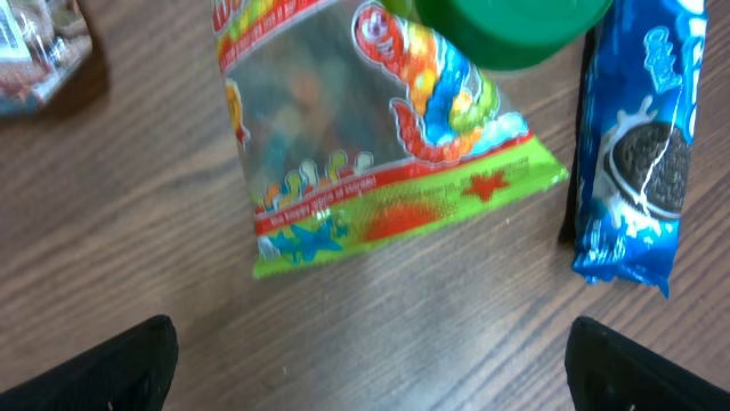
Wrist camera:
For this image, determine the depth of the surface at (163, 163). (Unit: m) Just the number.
0.184
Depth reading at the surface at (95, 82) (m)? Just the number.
0.181
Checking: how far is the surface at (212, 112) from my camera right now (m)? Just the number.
0.187
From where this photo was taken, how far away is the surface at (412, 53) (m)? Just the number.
0.126
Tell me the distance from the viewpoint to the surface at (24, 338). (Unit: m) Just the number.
0.178
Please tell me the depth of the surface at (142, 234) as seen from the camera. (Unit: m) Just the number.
0.183
